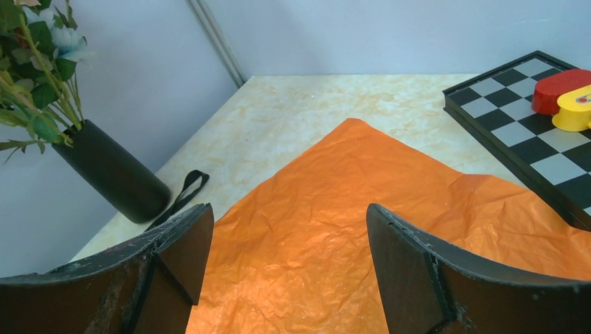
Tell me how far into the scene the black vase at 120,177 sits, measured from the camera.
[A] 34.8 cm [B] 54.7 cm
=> [B]
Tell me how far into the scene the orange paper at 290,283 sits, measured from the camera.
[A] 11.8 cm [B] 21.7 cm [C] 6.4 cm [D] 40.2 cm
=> [D]
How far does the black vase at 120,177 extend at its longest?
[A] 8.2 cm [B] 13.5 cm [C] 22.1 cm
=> [C]
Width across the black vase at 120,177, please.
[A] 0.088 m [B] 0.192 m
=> [A]
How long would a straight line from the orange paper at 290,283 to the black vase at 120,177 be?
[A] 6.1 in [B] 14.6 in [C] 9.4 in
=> [B]
